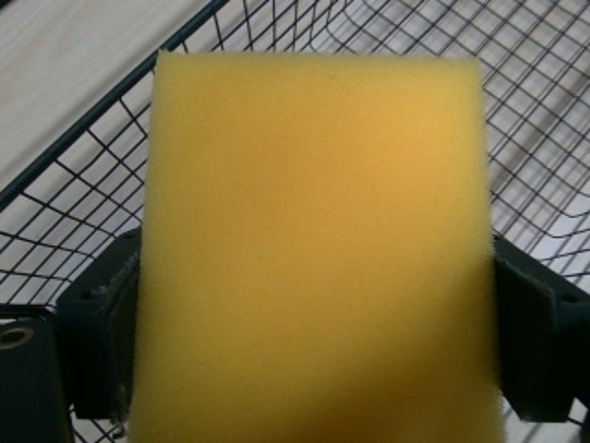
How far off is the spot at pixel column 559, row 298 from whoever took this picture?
Estimated at 6.8 centimetres.
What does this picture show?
A yellow foam block is held between two dark gripper fingers above a wire basket.
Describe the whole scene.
A yellow, spongy block fills the middle of the view, with a dark gripper finger on either side of it. Behind it is a dark wire mesh basket, and a pale surface with a wood-like grain shows at the upper left.
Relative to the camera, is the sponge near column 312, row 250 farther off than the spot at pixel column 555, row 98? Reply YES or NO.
NO
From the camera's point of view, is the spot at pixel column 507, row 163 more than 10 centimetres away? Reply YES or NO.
YES
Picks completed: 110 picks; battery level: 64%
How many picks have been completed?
110 picks have been completed.
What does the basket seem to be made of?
Dark metal wire
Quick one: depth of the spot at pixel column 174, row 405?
I'd say 6.8 centimetres.
